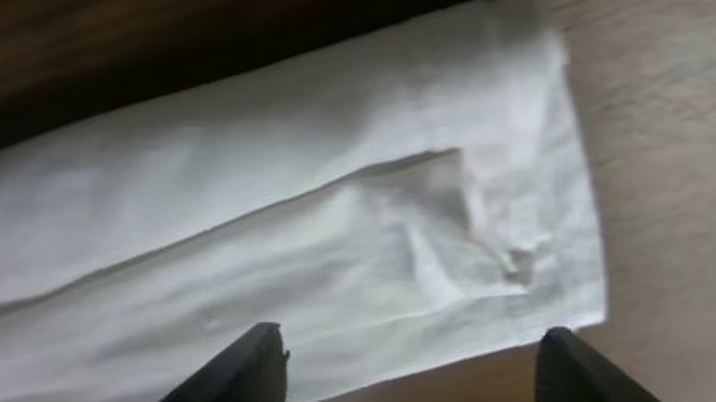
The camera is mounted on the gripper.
Verify: TCP axis passes within 1 centimeter of the white cloth near (340, 194). True or false? -> false
Estimate the distance from the camera to the white cloth near (340, 194). (Unit: centimetres) Round it. -> I'd estimate 15 centimeters.
